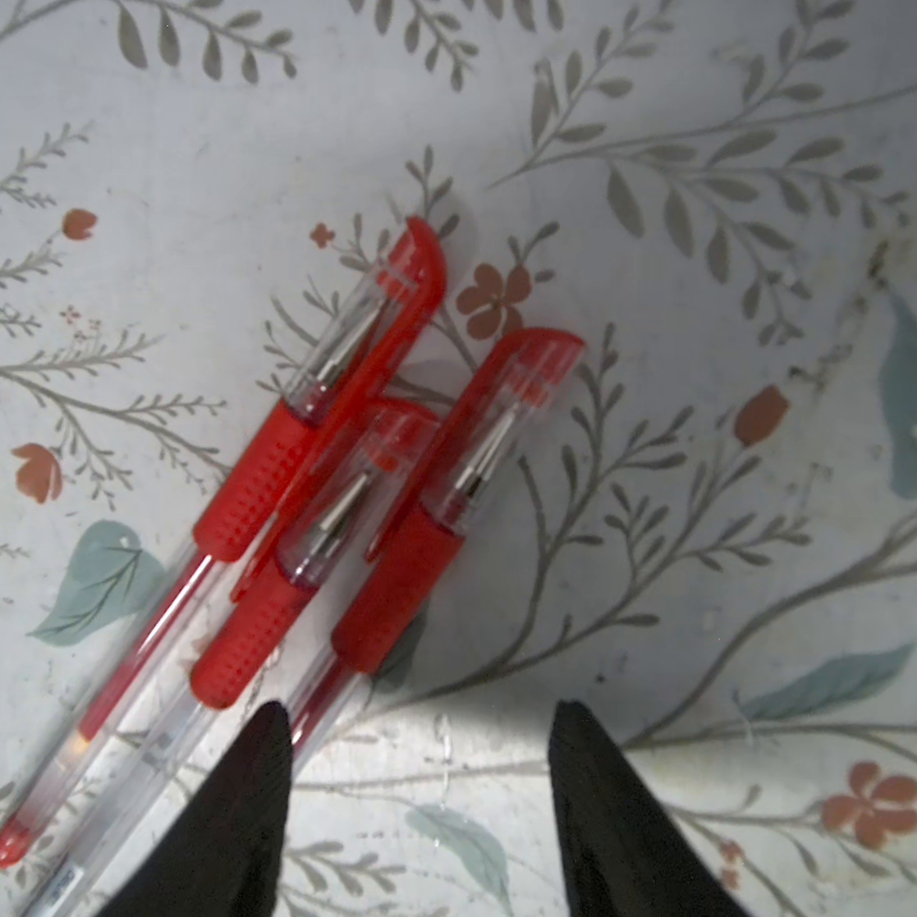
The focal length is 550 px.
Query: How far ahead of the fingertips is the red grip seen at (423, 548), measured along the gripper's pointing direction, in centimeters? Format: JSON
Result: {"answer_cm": 1.4}
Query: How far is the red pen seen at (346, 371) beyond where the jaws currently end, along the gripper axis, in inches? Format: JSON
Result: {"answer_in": 1.0}
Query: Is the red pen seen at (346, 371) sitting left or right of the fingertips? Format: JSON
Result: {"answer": "left"}
